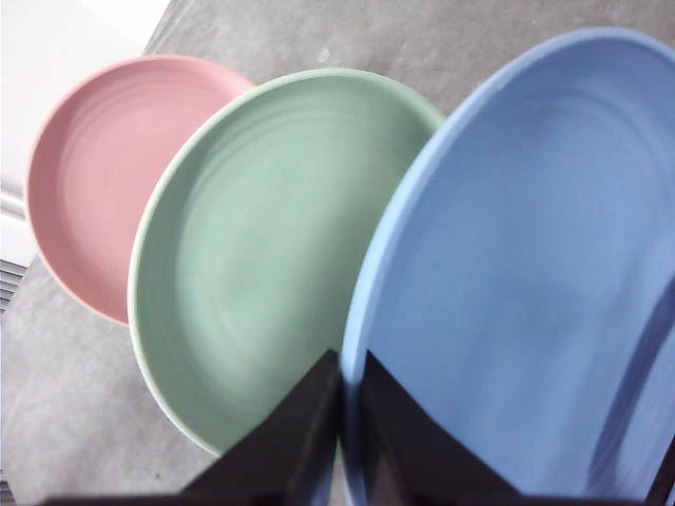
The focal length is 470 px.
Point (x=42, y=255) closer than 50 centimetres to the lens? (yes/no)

Yes.

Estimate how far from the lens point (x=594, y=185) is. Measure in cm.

Around 17.0 centimetres.

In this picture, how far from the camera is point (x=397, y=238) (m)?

Depth: 0.106 metres.

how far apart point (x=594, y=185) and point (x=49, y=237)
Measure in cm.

32.3 centimetres

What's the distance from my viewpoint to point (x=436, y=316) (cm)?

14.7 centimetres, roughly.

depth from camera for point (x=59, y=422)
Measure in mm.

That's 541 millimetres.

